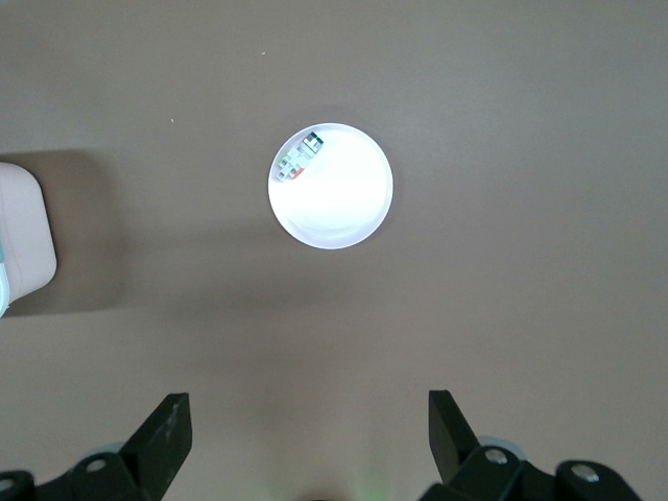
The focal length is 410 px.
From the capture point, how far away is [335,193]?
24.09 inches

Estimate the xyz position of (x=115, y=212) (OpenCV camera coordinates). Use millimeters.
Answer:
(-346, -62, 628)

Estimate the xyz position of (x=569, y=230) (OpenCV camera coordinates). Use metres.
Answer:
(0.359, -0.034, 0.618)

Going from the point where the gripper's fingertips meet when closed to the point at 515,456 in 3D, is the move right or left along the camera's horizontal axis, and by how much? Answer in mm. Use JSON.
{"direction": "right", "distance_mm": 56}

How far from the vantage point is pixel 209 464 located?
714 millimetres

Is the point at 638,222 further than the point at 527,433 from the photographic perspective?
No

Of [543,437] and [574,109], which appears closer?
[574,109]

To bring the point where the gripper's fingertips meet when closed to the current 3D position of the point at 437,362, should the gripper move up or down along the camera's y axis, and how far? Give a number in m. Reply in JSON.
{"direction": "down", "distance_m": 0.123}

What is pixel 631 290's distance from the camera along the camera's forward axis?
635 millimetres

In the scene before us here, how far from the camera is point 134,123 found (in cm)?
60.1

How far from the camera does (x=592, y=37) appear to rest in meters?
0.564

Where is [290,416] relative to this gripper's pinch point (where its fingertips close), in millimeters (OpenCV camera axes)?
(-67, 223, 527)

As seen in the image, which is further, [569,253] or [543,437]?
[543,437]

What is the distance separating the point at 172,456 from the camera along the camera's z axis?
0.134m

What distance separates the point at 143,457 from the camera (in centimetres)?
11.4

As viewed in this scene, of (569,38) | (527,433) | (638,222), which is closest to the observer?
(569,38)

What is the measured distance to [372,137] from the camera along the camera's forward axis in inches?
23.57

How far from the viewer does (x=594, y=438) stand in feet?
2.253

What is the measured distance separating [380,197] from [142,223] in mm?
373

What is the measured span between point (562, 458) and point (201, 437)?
2.064 feet

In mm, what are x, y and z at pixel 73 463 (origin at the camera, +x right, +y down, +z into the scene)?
(-471, 380, 718)

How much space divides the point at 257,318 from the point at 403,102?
40.3 cm

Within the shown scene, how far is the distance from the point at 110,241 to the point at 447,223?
0.531 m

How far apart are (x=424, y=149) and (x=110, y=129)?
0.473 metres

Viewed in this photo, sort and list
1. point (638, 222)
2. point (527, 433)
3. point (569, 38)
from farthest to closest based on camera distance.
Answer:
point (527, 433), point (638, 222), point (569, 38)

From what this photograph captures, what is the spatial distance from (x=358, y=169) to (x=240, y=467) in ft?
1.823

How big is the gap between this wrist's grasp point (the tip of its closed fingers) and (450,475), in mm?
61
